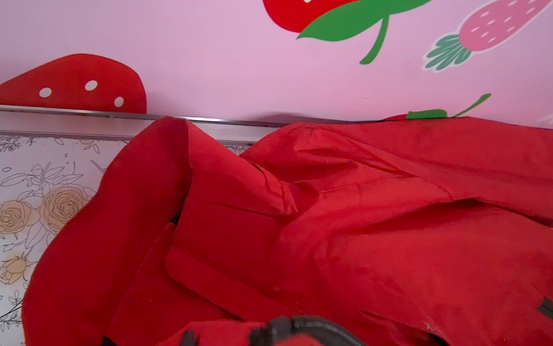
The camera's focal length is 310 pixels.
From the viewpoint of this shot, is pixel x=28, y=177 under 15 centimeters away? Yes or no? no
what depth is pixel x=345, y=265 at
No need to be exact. roughly 29 centimeters
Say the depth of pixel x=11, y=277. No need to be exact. roughly 19 centimeters
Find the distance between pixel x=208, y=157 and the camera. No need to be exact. roughly 25 centimeters
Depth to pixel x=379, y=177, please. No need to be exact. roughly 34 centimeters
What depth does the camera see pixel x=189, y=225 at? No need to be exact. roughly 25 centimeters
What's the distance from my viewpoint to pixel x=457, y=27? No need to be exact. roughly 31 centimeters
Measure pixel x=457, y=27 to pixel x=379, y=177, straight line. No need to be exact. roughly 14 centimeters
